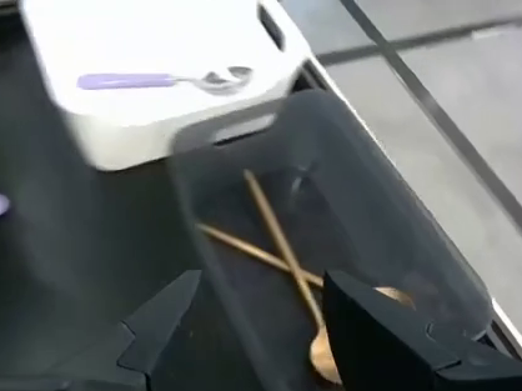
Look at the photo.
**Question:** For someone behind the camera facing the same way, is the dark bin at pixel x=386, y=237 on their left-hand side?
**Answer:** no

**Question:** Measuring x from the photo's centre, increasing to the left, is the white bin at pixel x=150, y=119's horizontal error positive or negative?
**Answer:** positive

